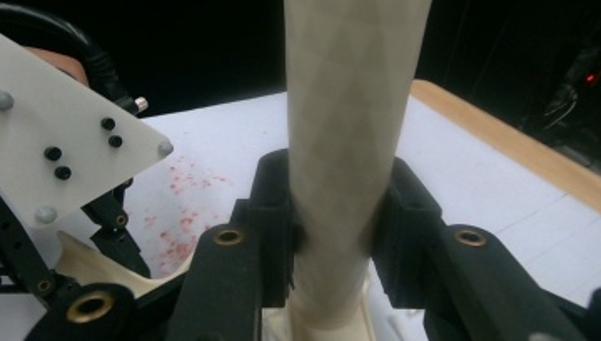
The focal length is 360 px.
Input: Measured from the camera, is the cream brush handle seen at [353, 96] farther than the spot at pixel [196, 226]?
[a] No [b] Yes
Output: a
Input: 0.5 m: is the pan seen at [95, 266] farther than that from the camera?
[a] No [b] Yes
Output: a
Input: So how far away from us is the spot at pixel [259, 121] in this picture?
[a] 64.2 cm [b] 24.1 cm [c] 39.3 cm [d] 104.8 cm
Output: c
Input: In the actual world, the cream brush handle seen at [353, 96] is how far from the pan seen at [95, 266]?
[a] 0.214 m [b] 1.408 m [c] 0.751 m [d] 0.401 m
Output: a
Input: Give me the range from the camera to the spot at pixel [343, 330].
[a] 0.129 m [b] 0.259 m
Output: a
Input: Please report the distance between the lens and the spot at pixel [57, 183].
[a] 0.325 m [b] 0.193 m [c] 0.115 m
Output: c
